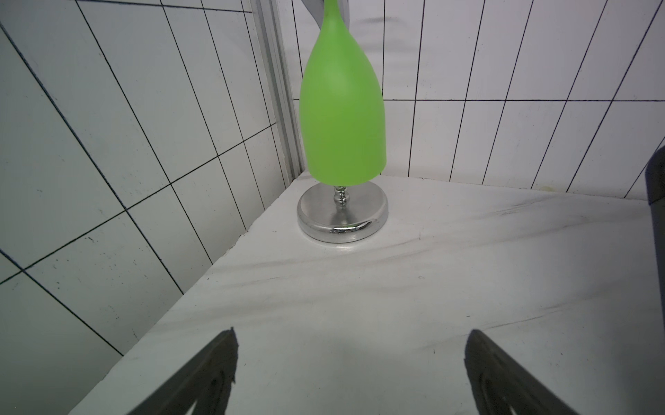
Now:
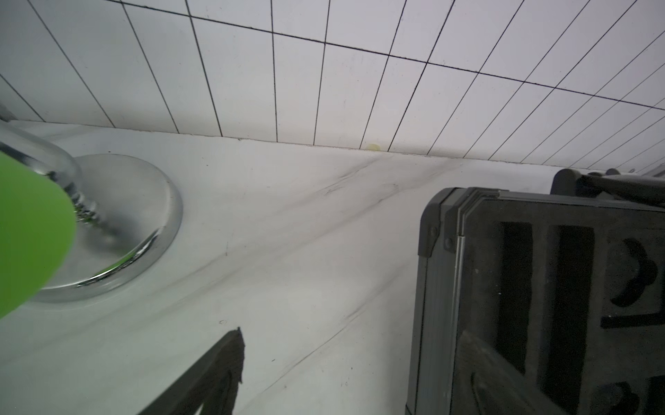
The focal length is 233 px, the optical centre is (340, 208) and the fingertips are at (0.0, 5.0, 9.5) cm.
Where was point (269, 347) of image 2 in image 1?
[463, 306]
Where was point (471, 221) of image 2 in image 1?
out of view
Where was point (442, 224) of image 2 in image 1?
out of view
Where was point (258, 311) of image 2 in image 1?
[450, 278]
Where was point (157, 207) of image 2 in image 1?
[378, 203]
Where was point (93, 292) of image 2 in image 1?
[340, 240]
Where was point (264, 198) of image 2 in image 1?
[444, 211]
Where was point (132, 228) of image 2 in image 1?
[362, 212]
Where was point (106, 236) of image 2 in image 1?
[343, 218]
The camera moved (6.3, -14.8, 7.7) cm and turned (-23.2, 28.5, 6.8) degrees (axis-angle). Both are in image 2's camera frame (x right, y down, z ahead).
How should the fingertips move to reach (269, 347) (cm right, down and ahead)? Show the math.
Match in image 1: (463, 306)
Lens distortion: small
With the camera's turn undone = (463, 306) rotated by (23.2, -28.5, -6.8) degrees = (336, 194)
Parallax in y = 194 - 347 = -153 px
Pixels from centre = 194 - 208 = -14 px
Depth = (focal length * move down - pixels from centre * move ahead) / parallax = (233 * (-14.8) - (-14) * 7.7) / (-153) = (-3448.4 - (-107.8)) / (-153) = -3340.6 / (-153) = 21.8 cm
Right of the camera ≈ -6.6 cm
Down from the camera ≈ 12.3 cm
From the fingertips = (right, down, depth) - fingertips = (-6.6, 12.3, 21.8) - (0.0, 5.0, 9.5) = (-6.6, 7.3, 12.3) cm
Between the fingers? no
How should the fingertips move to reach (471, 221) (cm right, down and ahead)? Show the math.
Match in image 1: out of view, so can't triangulate
Depth by eye ≈ 13.9 cm
Right of the camera = (x - centre x) * depth / focal length = (471 - 340) * 13.9 / 233 = 7.8 cm
Down from the camera = (y - centre y) * depth / focal length = (221 - 208) * 13.9 / 233 = 0.8 cm
From the fingertips = (right, down, depth) - fingertips = (7.8, 0.8, 13.9) - (0.0, 5.0, 9.5) = (7.8, -4.2, 4.4) cm
Between the fingers? no
